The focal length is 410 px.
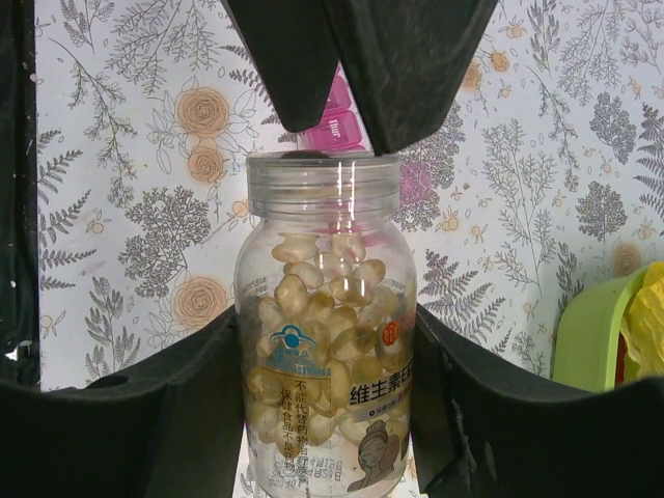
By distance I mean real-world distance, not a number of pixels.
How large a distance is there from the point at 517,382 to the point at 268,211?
0.062 metres

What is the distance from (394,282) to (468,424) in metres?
0.038

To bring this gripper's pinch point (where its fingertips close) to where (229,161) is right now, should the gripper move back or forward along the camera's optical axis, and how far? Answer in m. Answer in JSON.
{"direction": "forward", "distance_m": 0.167}

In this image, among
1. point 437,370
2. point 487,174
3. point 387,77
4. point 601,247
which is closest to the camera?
point 387,77

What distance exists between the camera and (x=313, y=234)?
3.65 inches

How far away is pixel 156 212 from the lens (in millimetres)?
301

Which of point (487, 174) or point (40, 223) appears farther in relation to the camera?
point (487, 174)

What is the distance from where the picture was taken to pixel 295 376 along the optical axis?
3.82 inches

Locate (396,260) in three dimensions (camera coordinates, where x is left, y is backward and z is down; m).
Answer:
(-0.016, -0.103, 0.002)

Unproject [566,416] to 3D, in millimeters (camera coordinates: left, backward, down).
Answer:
(-26, -45, 18)

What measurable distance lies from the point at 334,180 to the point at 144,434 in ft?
0.192

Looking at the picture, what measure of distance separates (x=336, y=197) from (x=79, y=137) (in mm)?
281

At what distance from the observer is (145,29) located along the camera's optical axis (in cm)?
30.5

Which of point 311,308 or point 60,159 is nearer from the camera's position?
point 311,308

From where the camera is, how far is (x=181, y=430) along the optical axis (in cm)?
7.4

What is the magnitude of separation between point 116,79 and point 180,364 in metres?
0.292

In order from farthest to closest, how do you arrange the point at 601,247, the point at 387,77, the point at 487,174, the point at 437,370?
the point at 601,247
the point at 487,174
the point at 437,370
the point at 387,77

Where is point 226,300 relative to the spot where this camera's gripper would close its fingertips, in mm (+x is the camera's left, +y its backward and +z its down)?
(79, -162, 17)

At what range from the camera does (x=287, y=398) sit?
0.100 m

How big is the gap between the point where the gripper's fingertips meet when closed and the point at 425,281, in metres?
0.219

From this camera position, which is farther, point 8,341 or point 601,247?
point 601,247

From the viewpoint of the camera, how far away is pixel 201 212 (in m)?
0.310

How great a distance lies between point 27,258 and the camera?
0.281m

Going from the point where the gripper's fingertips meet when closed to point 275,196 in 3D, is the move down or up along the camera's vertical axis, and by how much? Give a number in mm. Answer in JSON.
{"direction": "up", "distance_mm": 32}

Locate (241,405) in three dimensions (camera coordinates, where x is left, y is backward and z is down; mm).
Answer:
(27, -118, 44)

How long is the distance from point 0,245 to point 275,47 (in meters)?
0.264

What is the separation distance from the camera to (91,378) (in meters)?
0.286
